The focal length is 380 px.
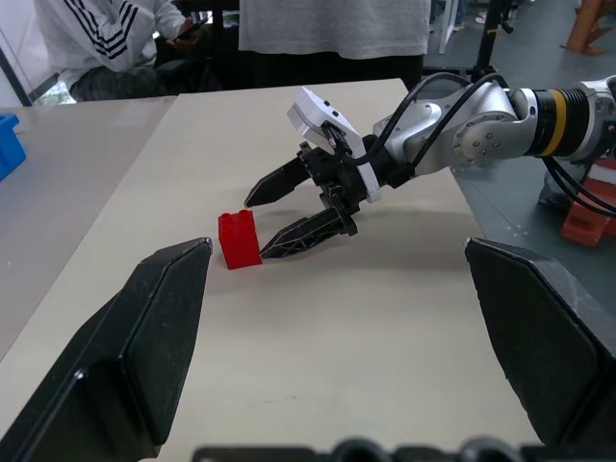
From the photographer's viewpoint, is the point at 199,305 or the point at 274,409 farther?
the point at 274,409

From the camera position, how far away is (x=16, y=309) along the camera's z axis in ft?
1.032

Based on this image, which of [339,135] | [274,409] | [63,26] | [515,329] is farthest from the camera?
[63,26]

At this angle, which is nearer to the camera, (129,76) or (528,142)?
(528,142)

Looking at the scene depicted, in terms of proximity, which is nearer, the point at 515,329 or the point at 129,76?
the point at 515,329

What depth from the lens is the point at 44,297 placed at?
0.322 meters

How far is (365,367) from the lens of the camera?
9.83 inches

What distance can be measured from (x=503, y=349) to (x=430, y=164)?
0.851 ft

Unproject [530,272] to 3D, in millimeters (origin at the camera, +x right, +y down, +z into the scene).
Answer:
(44, 8, 74)

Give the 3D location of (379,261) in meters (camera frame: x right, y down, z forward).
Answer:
(0.062, 0.025, 0.324)

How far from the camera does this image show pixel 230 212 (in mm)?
390

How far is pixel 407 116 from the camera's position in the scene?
12.53 inches

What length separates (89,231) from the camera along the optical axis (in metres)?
0.389

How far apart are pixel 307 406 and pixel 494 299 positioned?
177mm

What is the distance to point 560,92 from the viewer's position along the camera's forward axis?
0.995 feet

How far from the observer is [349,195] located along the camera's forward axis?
1.041 ft

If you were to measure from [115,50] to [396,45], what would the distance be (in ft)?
2.920

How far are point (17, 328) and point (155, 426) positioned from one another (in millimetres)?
310

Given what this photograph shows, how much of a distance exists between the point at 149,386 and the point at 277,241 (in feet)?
0.858

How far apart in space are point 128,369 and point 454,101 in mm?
317

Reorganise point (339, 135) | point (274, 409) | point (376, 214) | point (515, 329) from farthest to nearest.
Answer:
point (376, 214) > point (339, 135) > point (274, 409) > point (515, 329)

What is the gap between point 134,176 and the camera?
46.7 cm

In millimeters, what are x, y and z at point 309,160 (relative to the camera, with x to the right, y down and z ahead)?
(2, -60, 317)
